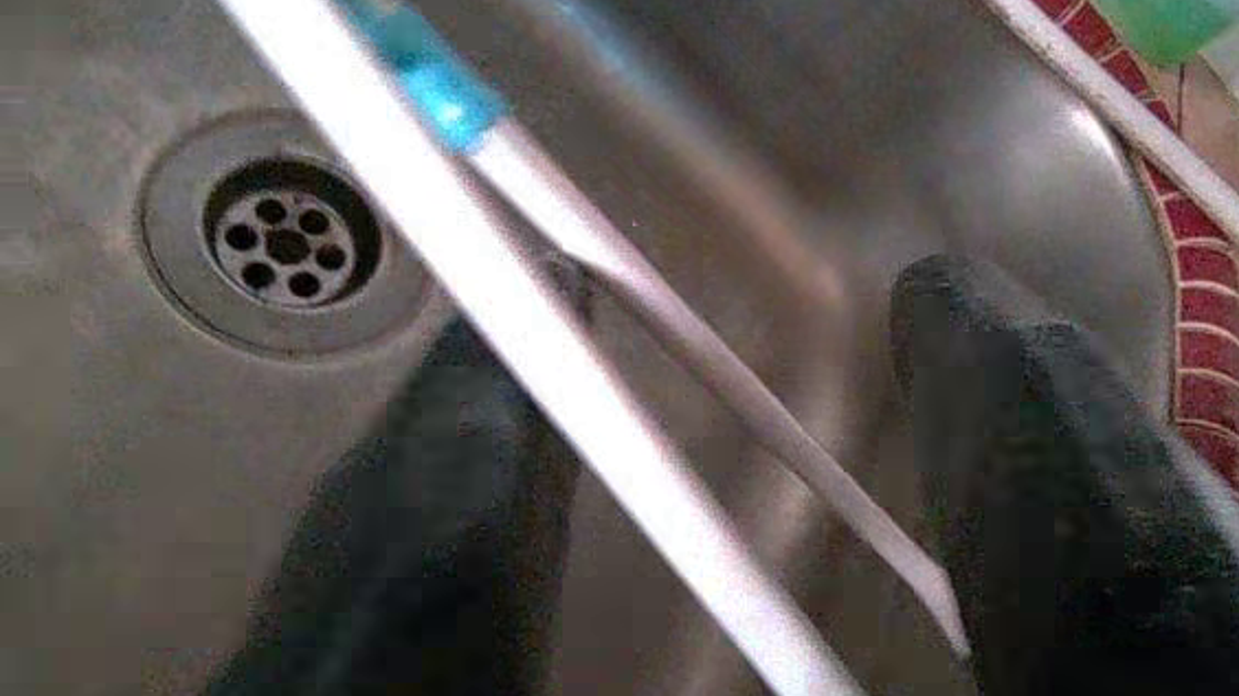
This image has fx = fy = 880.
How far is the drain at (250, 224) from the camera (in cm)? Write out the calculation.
Actual size ≈ 8.3 cm
Edge pixels: (184, 141), (346, 345)
Size in pixels = √((346 - 184)² + (345 - 141)²) = 260 px
Depth = focal length · actual size / size in pixels = 880 · 8.3 / 260 = 28.1 cm
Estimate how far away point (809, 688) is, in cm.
6.7
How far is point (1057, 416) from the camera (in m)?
0.065
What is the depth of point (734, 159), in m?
0.364
